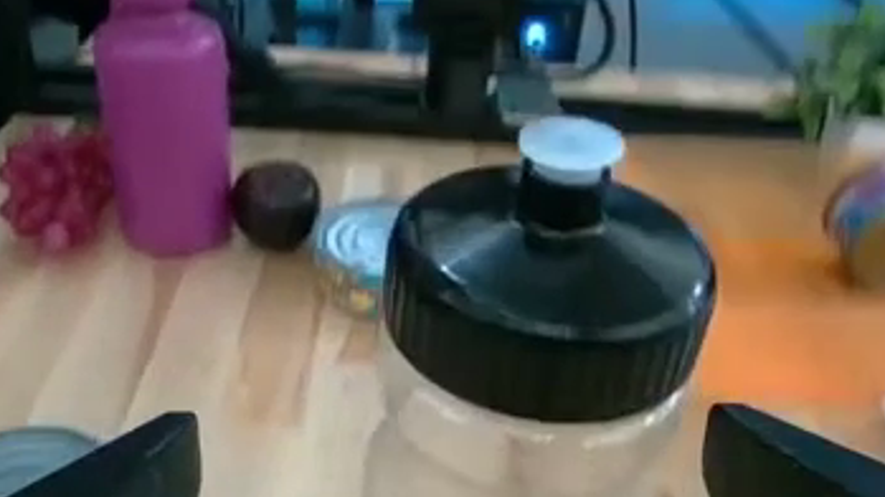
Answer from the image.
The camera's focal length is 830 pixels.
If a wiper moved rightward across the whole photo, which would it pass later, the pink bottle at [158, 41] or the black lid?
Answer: the black lid
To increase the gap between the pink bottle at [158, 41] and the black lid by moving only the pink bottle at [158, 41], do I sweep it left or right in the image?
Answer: left
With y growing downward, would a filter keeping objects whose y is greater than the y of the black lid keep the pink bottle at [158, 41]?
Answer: no
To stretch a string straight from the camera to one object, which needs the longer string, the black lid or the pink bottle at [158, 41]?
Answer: the pink bottle
